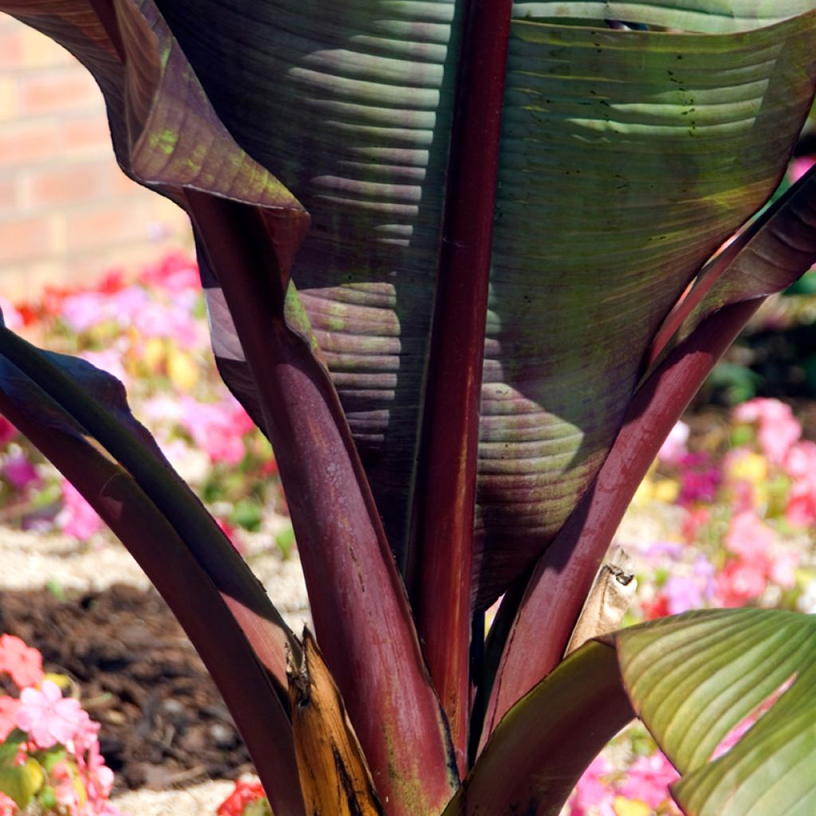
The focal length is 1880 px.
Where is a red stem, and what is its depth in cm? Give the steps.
Pixel: (606, 513)
Endpoints: (481, 742), (733, 304)
Apparent size = √((733 - 481)² + (742 - 304)²) = 505 px
Real size ≈ 34.7 cm
Distance from the camera = focal length · real size / apparent size = 1880 · 34.7 / 505 = 129.2 cm
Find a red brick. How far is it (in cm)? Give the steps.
Pixel: (66, 184)
Endpoints: (25, 192), (110, 176)
Apparent size = √((110 - 25)² + (192 - 176)²) = 86 px
Real size ≈ 14.2 cm
Distance from the camera = focal length · real size / apparent size = 1880 · 14.2 / 86 = 310.4 cm
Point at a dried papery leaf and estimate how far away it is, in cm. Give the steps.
Pixel: (606, 601)
Endpoints: (565, 656), (629, 557)
Apparent size = √((629 - 565)² + (656 - 557)²) = 118 px
Real size ≈ 8.1 cm
Distance from the camera = focal length · real size / apparent size = 1880 · 8.1 / 118 = 129.1 cm
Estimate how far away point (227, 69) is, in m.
1.169
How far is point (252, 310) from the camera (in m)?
1.153
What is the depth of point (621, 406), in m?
1.288
